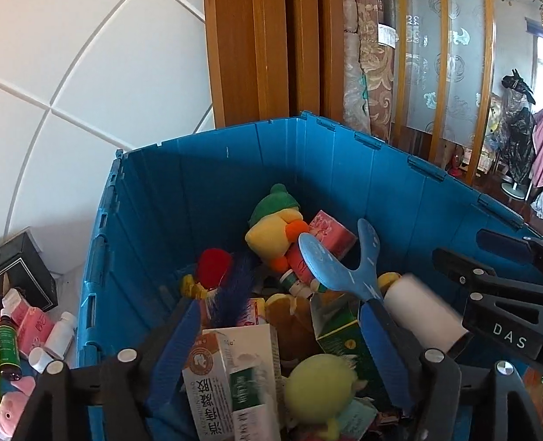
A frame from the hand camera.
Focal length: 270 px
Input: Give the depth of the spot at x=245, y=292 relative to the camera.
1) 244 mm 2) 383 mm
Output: 2
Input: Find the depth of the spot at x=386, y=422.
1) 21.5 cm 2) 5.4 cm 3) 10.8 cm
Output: 1
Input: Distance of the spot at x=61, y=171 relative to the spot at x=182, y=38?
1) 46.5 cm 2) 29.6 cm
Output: 1
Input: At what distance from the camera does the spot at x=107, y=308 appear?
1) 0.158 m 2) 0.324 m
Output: 1
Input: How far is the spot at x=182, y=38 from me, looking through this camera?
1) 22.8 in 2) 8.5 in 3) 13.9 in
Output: 1
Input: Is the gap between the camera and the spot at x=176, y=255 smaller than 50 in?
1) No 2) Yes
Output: 2
